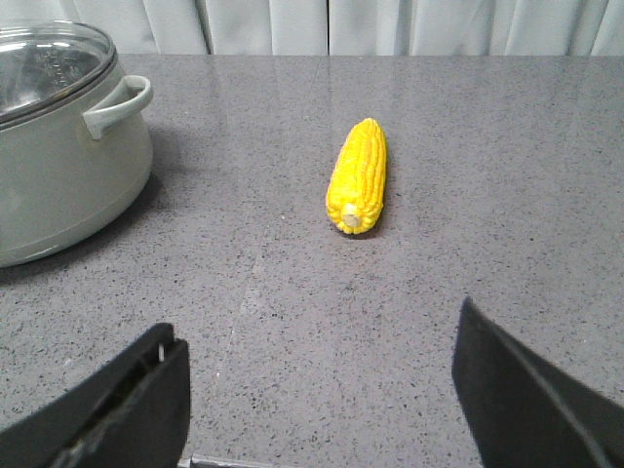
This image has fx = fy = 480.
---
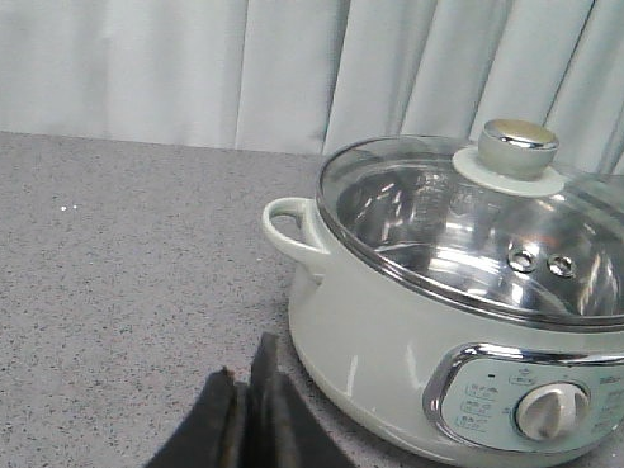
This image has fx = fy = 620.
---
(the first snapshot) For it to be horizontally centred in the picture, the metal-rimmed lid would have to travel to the right.
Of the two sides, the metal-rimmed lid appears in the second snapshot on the right.
